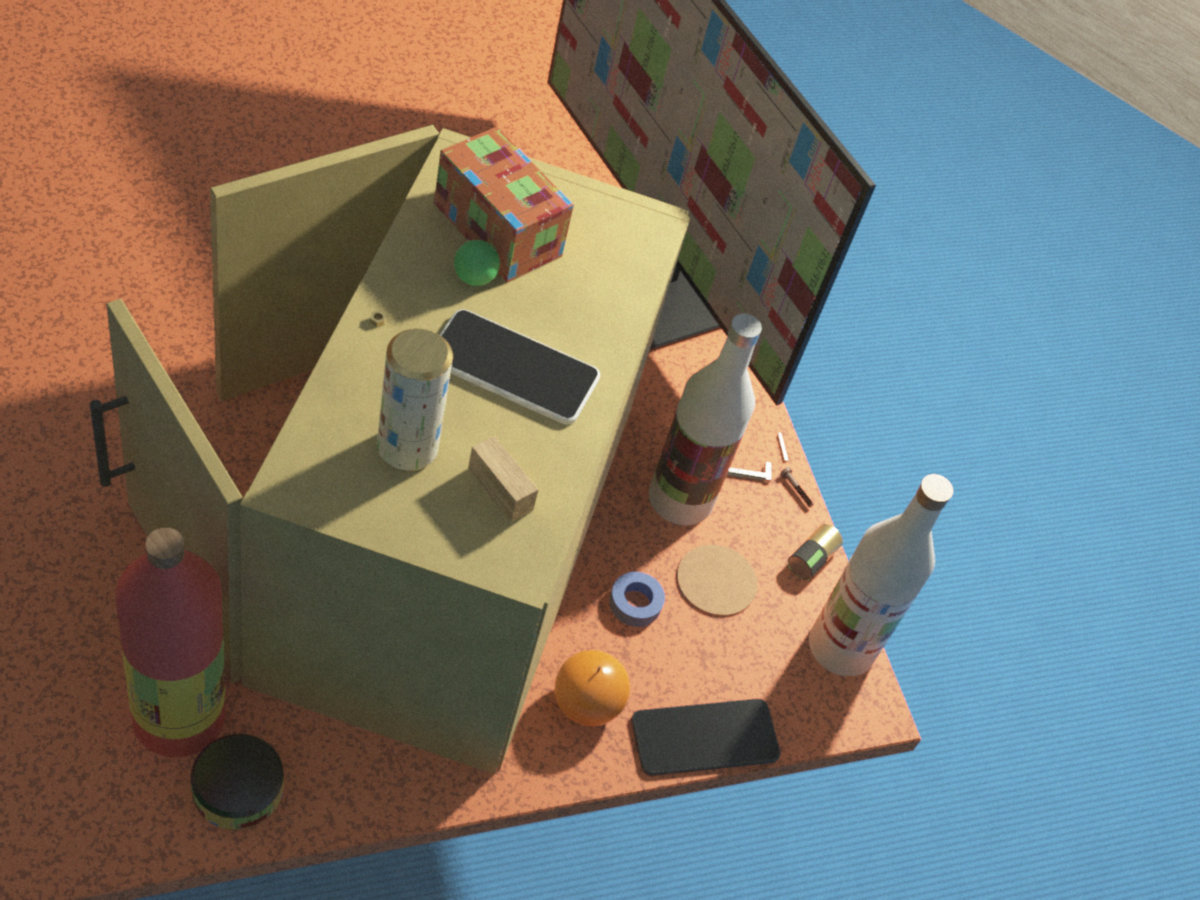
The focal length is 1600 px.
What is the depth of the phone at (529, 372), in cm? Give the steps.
True size ≈ 14.7 cm
Edges: (441, 333), (587, 399)
Size in the image = sqrt((587 - 441)^2 + (399 - 333)^2) = 160 px
Depth = focal length * true size / size in the image = 1600 * 14.7 / 160 = 147.0 cm
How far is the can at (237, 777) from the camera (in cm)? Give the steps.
True size ≈ 8.8 cm
Edges: (237, 734), (237, 829)
Size in the image = 829 - 734 = 95 px
Depth = focal length * true size / size in the image = 1600 * 8.8 / 95 = 148.2 cm
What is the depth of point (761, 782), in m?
2.416
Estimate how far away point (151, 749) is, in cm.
152.1
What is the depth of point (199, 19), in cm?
213.6
